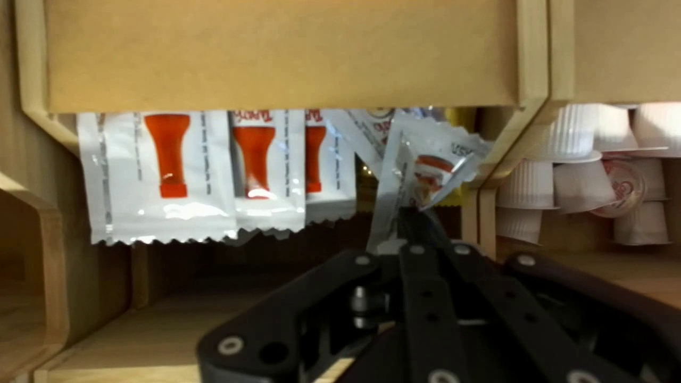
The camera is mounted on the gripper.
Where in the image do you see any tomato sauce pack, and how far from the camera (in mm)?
[420, 170], 144 millimeters
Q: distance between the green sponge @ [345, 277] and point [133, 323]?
can't see any green sponge
